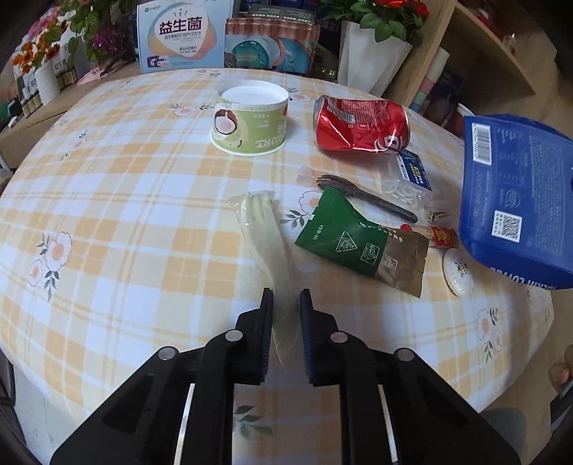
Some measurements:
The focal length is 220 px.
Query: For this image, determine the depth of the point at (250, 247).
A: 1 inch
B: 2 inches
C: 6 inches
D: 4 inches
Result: C
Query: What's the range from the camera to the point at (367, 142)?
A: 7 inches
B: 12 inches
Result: A
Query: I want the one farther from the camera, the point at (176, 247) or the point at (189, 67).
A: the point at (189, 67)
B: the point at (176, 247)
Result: A
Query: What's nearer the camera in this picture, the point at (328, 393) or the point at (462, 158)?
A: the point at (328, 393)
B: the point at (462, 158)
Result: A
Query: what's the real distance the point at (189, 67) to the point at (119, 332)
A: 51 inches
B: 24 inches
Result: B
